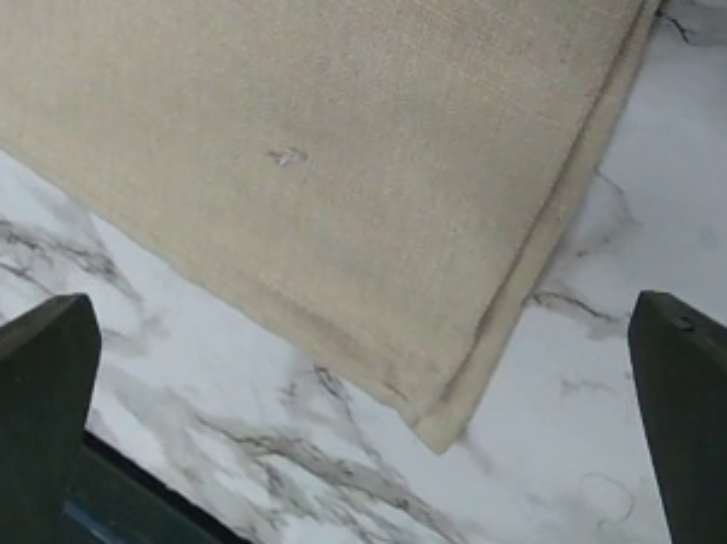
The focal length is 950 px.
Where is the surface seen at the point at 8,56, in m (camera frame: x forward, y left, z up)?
(0.278, 0.105, 0.064)

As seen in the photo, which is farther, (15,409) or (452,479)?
(452,479)

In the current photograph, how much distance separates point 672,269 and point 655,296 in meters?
0.054

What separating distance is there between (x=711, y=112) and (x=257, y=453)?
0.217m

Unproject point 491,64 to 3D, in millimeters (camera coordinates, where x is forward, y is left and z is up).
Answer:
(186, -26, 42)

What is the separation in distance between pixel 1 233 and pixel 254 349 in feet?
0.384

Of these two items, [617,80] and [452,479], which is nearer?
[617,80]

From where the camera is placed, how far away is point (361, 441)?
11.62 inches

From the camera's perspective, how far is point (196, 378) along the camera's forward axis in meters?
0.330

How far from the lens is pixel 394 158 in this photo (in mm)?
216

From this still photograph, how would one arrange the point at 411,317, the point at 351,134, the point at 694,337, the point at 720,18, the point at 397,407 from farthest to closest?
the point at 397,407, the point at 411,317, the point at 351,134, the point at 720,18, the point at 694,337

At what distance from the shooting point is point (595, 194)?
19.2 cm

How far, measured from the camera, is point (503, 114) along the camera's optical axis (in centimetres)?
19.2

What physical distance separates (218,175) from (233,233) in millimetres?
19

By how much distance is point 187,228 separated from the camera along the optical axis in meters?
0.278

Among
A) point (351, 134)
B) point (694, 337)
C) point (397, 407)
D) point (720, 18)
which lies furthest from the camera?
point (397, 407)

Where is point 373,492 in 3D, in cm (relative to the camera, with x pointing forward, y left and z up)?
(30.8, -0.3, -6.9)

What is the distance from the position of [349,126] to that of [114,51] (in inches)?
2.91

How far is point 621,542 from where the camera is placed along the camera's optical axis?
0.831 ft

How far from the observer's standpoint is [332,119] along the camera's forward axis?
0.220m

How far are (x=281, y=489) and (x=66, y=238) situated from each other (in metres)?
0.115

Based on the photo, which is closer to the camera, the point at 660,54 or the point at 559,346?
the point at 660,54

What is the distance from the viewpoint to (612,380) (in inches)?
8.66
